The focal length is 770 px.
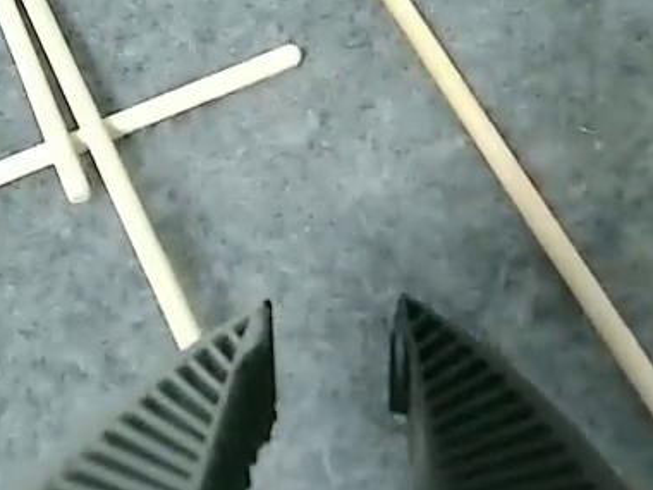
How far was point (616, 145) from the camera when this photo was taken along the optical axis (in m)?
0.174

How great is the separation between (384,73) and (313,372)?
2.85 inches

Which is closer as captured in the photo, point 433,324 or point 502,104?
point 433,324

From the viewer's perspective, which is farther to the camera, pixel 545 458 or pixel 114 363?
pixel 114 363

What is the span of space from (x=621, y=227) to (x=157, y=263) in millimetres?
103

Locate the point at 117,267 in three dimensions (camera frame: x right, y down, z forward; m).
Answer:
(-0.048, 0.005, 0.183)

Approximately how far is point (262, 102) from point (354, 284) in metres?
0.050

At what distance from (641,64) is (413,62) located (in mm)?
53

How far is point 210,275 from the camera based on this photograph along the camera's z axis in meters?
0.179

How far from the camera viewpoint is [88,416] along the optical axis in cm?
17.6

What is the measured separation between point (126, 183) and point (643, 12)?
5.05 inches

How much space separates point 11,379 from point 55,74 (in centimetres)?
7.3

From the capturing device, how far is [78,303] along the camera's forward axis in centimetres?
18.2

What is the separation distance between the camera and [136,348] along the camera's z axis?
17.8 cm

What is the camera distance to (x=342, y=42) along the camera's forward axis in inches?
7.41

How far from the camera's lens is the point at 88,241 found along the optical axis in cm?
18.5

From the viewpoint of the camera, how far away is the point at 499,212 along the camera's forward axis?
174 millimetres

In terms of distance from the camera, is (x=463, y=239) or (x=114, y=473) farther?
(x=463, y=239)

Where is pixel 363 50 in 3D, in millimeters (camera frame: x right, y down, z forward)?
(9, -47, 187)

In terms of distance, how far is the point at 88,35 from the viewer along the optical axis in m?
0.197

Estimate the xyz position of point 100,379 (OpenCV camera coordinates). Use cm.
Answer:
(-5.0, 3.0, 17.7)
